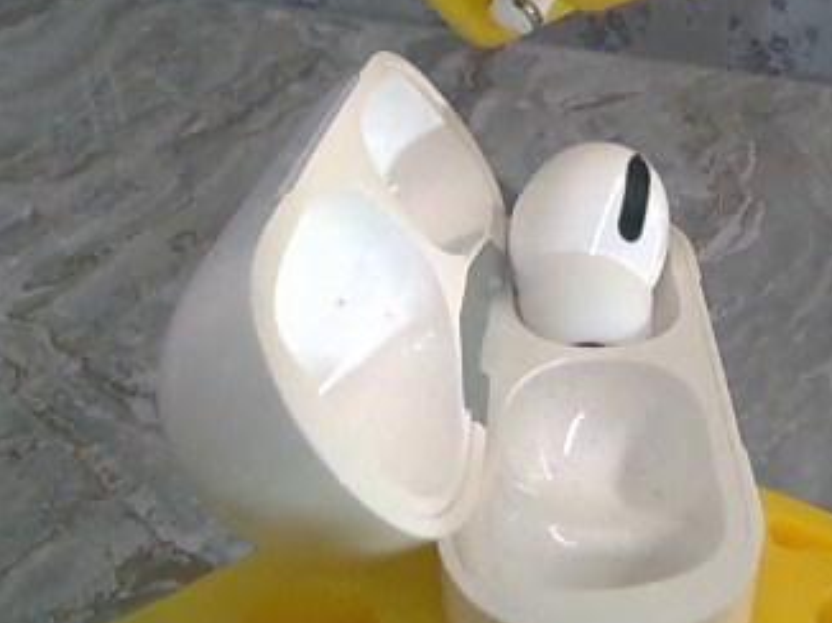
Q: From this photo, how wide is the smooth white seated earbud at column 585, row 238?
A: 1.3 cm
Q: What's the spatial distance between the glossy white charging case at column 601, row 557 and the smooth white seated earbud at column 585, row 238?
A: 2.4 cm
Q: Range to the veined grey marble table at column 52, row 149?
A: 52.5 cm
